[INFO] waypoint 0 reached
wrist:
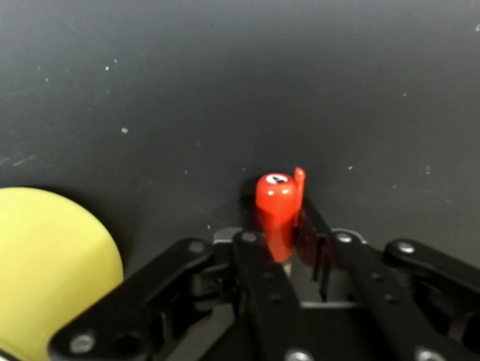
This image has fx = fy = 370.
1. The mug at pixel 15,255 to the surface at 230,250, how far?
The surface at 230,250 lies at a distance from the mug at pixel 15,255 of about 7.2 centimetres.
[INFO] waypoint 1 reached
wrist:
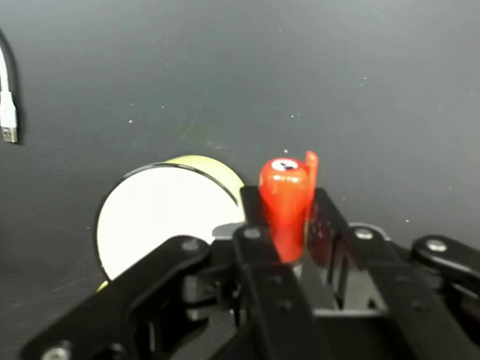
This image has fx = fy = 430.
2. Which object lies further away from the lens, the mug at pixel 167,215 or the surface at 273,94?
Of the mug at pixel 167,215 and the surface at 273,94, the one farther from the camera is the surface at 273,94.
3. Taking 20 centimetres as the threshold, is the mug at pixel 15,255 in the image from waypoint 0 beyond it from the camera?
no
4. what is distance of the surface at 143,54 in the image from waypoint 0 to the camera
The surface at 143,54 in the image from waypoint 0 lies at roughly 14.4 centimetres from the camera.
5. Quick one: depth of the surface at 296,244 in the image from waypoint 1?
The distance between the camera and the surface at 296,244 in the image from waypoint 1 comes out to 16.5 centimetres.
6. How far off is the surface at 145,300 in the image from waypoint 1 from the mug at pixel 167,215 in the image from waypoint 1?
A straight line from the mug at pixel 167,215 in the image from waypoint 1 to the surface at 145,300 in the image from waypoint 1 would be 15.8 centimetres long.
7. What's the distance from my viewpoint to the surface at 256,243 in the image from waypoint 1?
The surface at 256,243 in the image from waypoint 1 sits 12.5 centimetres from the camera.
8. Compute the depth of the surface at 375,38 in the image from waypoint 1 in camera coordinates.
The estimated depth of the surface at 375,38 in the image from waypoint 1 from the camera is 30.9 centimetres.
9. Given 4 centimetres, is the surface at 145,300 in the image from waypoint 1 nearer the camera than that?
no
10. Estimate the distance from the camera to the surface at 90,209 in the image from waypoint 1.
Along the camera's viewing axis, the surface at 90,209 in the image from waypoint 1 is 34.9 centimetres out.
